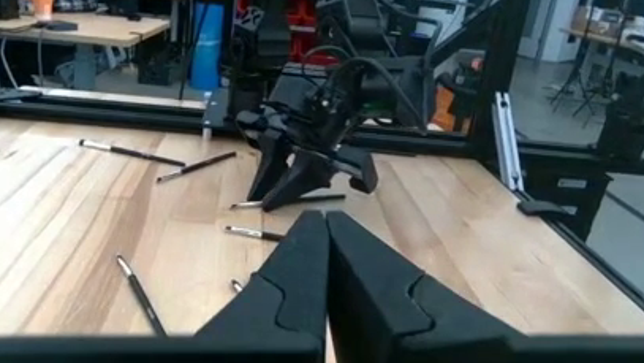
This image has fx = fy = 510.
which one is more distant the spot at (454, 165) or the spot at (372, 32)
spot at (454, 165)
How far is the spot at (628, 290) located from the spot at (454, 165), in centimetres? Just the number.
30.2
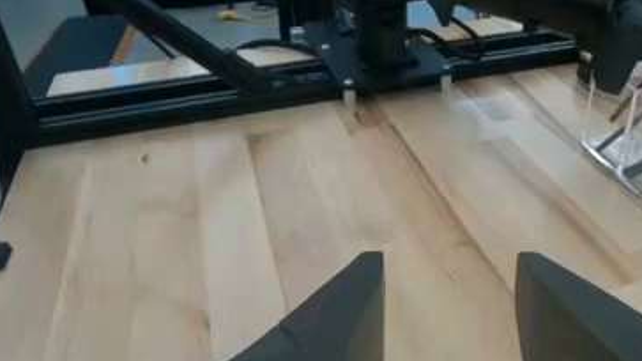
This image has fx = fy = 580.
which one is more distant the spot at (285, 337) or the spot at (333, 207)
spot at (333, 207)
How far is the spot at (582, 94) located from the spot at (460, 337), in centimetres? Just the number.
36.0
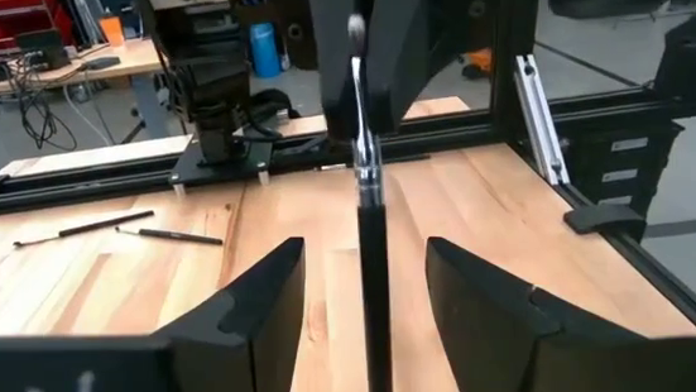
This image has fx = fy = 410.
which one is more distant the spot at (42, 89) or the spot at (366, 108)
spot at (42, 89)
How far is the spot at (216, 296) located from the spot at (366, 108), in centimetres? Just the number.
4.6
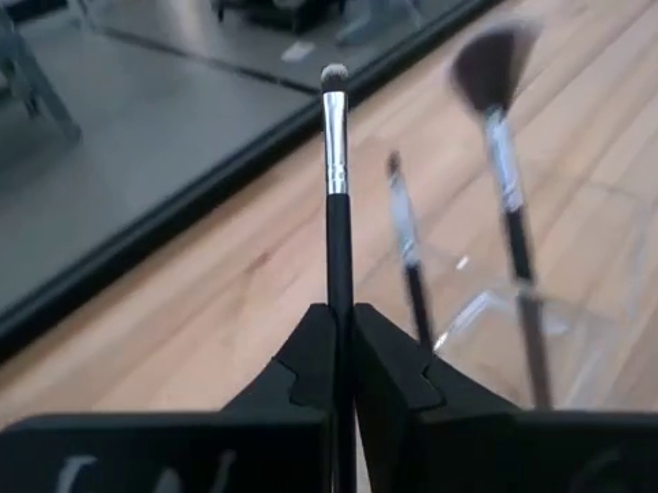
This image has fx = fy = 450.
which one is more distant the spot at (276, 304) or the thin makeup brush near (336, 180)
spot at (276, 304)
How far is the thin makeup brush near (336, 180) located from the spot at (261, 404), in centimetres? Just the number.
6.4
